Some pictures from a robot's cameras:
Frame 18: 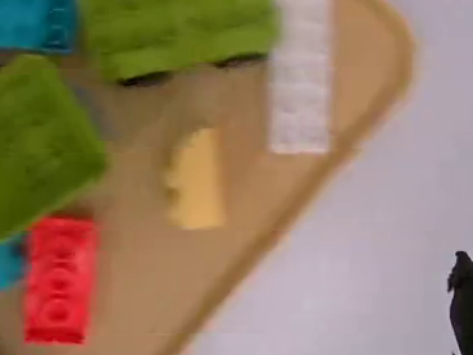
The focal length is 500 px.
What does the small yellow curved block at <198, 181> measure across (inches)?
about 1.1 inches
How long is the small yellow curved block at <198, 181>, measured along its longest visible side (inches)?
about 1.8 inches
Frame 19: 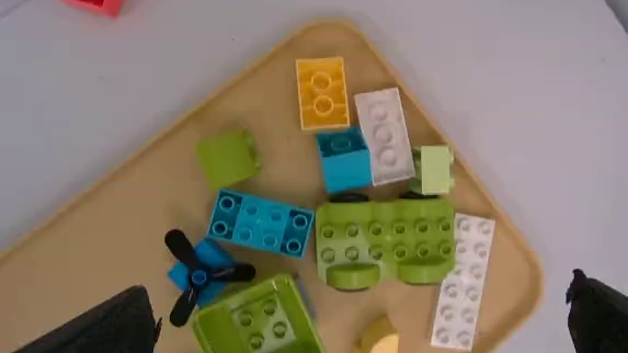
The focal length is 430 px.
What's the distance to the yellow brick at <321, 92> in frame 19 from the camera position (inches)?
about 11.4 inches
